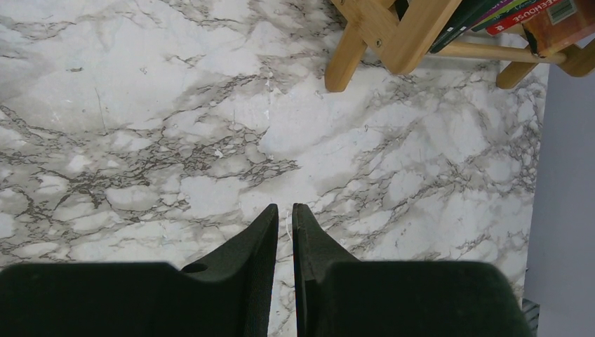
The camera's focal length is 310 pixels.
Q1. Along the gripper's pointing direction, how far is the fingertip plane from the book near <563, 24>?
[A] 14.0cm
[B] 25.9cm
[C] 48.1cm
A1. [B] 25.9cm

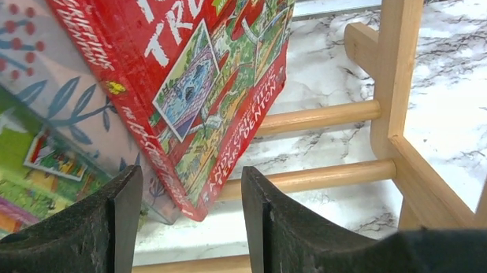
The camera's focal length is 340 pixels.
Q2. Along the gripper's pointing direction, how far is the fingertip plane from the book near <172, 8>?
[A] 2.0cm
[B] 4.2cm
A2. [A] 2.0cm

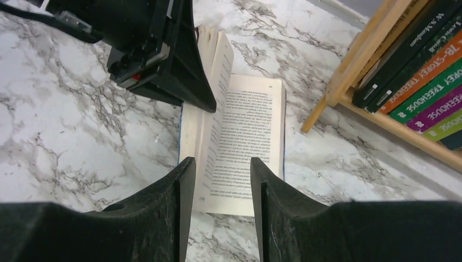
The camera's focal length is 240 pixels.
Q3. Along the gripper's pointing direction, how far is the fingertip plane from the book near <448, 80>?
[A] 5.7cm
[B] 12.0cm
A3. [B] 12.0cm

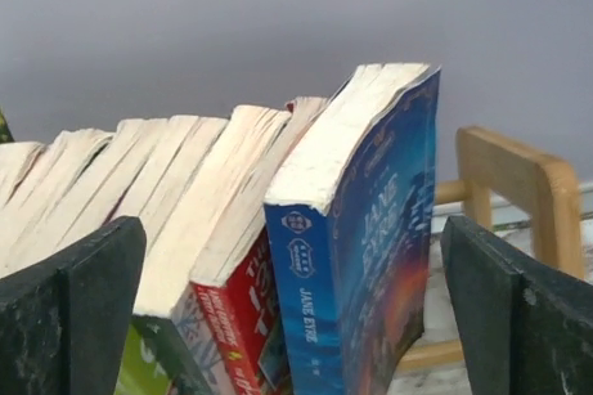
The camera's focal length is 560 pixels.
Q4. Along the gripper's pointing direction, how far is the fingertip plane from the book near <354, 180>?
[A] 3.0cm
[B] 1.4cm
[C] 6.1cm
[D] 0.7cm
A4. [C] 6.1cm

